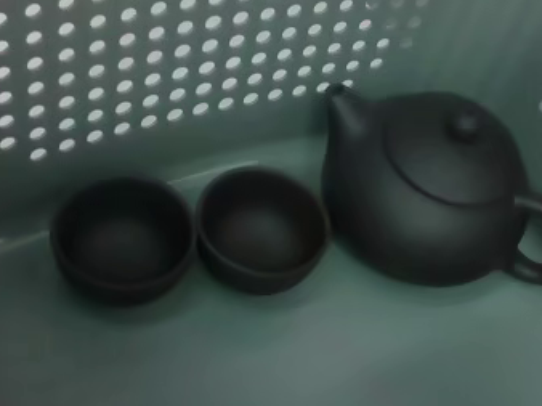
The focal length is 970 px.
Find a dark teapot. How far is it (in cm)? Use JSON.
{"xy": [428, 198], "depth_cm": 34.7}
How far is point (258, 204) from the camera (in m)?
0.37
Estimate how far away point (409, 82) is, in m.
0.40
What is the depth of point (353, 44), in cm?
36.3
